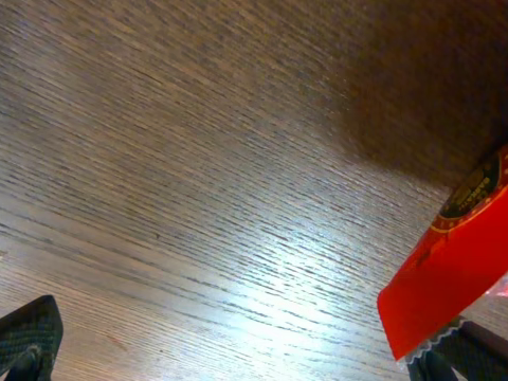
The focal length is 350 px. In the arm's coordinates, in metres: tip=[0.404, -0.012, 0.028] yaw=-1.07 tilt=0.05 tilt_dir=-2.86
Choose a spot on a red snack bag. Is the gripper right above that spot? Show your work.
Red snack bag: pixel (495, 241)
Where the gripper would land: (230, 234)
Offset right in the image ~ 0.057 m
Offset up in the image ~ 0.031 m, after correcting for the viewing angle (in raw pixels, the point is below the landing spot)
Image right, in the arm's axes = (cos(yaw), sin(yaw)) = (cos(-1.07), sin(-1.07)) = (0.480, -0.877)
Image up, in the arm's axes = (-sin(yaw), cos(yaw)) = (0.877, 0.480)
Move = offset right * image right + offset up * image up = 0.057 * (0.480, -0.877) + 0.031 * (0.877, 0.480) = (0.055, -0.035) m
New position = tip + move = (0.404, -0.012) + (0.055, -0.035) = (0.459, -0.047) m
Length of the move = sqrt(0.055**2 + (-0.035)**2) = 0.065 m
Lined up (within 0.02 m)? 0.065 >= 0.02, so no
